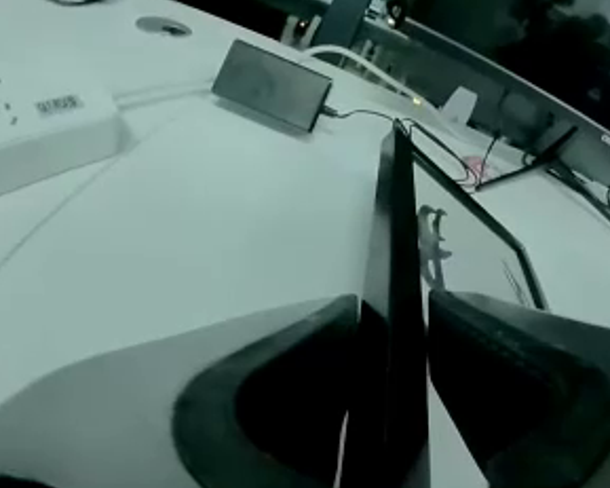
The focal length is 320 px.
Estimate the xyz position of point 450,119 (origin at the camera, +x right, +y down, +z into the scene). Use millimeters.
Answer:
(207, -173, 397)

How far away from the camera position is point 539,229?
27.2 cm

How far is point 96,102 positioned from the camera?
160 mm

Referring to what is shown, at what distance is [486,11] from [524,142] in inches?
10.66

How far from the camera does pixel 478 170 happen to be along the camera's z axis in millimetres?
322

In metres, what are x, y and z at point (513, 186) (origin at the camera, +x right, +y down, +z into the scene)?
(0.246, -0.057, 0.323)

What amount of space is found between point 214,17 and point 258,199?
370 mm

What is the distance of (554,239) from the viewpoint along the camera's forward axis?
10.45 inches

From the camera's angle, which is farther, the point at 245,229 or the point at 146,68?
the point at 146,68

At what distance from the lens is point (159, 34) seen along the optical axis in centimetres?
29.7

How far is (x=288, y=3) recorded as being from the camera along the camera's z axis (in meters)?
0.62

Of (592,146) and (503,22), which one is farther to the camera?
(592,146)

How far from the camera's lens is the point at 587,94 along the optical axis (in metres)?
0.23

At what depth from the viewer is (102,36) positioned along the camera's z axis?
10.08 inches

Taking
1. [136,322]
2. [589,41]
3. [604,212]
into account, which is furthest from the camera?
[604,212]

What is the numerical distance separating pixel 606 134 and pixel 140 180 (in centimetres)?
46.5

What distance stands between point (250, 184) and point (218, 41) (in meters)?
0.26

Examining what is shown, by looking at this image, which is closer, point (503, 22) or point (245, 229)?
point (245, 229)

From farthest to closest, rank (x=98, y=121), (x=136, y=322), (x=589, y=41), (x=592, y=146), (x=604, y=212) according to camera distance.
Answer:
(x=592, y=146) > (x=604, y=212) > (x=589, y=41) > (x=98, y=121) > (x=136, y=322)

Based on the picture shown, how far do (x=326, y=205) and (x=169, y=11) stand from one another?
0.38 m

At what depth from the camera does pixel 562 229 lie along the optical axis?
285mm

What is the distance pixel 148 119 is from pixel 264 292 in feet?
0.49

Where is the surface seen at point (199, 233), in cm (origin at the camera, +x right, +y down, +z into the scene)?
(-5.3, -0.4, 16.6)
